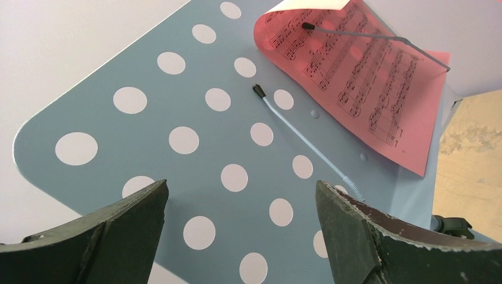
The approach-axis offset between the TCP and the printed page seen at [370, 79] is 16.6 centimetres.
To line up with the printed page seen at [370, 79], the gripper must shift right.
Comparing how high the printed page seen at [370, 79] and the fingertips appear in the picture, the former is higher.
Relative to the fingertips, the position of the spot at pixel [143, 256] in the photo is lower.
